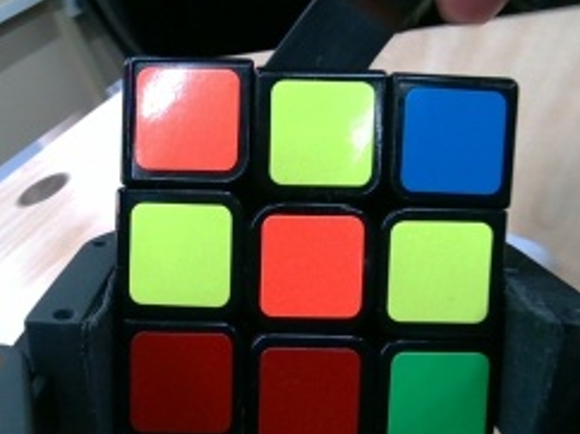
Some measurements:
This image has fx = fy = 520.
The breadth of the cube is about 1.6 cm.
